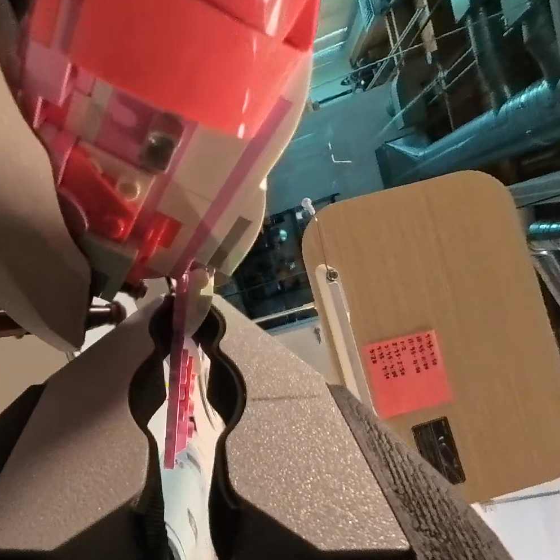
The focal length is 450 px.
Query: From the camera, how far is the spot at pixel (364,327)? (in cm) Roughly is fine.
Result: 50 cm
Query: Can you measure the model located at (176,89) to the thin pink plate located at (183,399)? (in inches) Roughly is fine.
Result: 3 in
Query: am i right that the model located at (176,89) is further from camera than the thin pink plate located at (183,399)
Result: no
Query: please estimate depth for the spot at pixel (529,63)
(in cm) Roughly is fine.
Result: 423 cm
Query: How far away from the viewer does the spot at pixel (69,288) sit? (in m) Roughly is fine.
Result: 0.09 m
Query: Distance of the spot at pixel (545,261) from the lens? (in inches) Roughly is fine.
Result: 144 in
